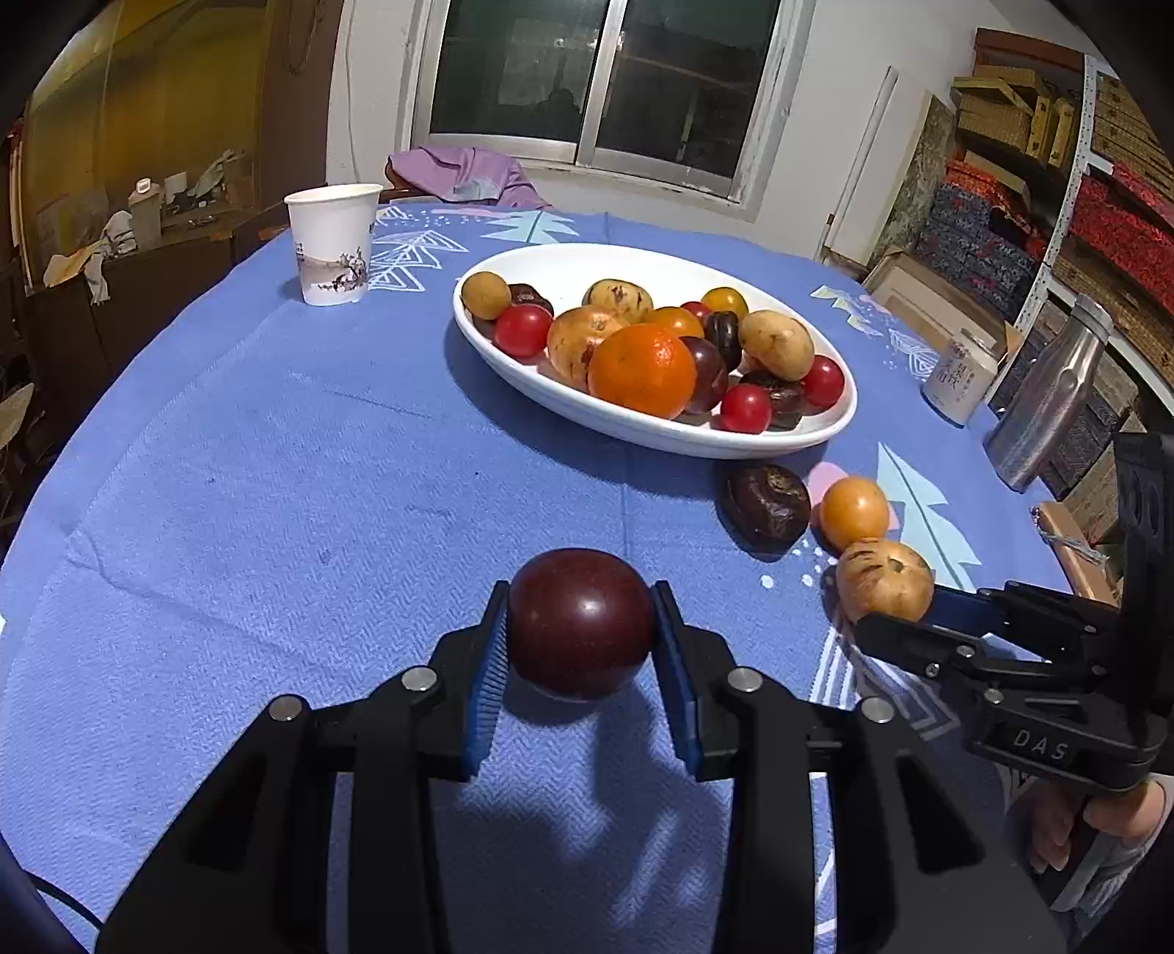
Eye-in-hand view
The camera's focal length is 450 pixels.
1. If the gripper were directly over the paper cup located at (332, 220) but should be over the dark brown fruit located at (580, 621), which way should it shift to correct the error, right or left?
right
2. Would a rightward swipe starting at the dark brown fruit located at (580, 621), as seen by the camera, head toward the paper cup located at (332, 220)?
no
3. Suppose a cable pulls the paper cup located at (332, 220) and the dark brown fruit located at (580, 621) toward the lens at the same speed. Does the dark brown fruit located at (580, 621) arrive first?
yes
